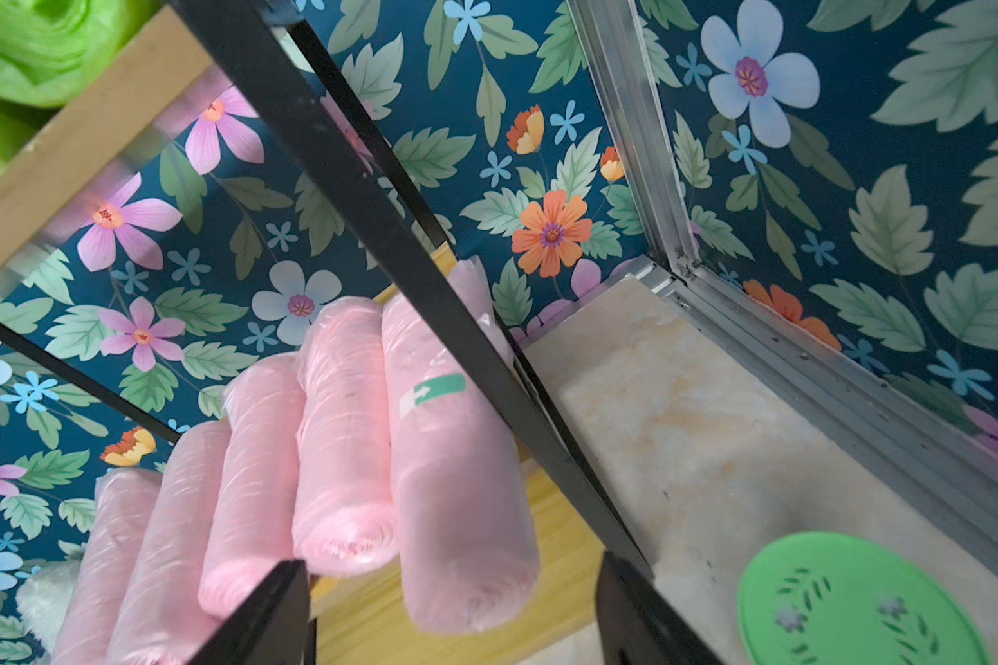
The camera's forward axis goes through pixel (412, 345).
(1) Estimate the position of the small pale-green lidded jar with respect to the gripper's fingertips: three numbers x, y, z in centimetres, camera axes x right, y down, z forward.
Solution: (14.7, 4.7, 6.0)
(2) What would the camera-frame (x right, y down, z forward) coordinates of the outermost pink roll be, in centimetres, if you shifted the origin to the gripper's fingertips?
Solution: (0.2, -0.4, 4.2)
